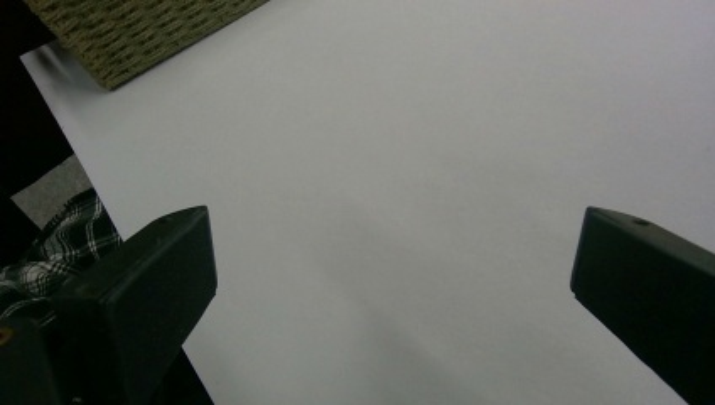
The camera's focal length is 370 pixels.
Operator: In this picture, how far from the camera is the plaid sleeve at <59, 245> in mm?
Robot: 340 mm.
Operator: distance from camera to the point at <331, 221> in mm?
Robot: 237 mm.
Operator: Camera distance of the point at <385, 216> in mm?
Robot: 232 mm.
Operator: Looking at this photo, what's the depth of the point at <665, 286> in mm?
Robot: 70 mm.
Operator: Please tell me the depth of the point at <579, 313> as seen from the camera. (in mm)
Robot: 180 mm.
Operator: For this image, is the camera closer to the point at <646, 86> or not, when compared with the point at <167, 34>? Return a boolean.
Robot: True
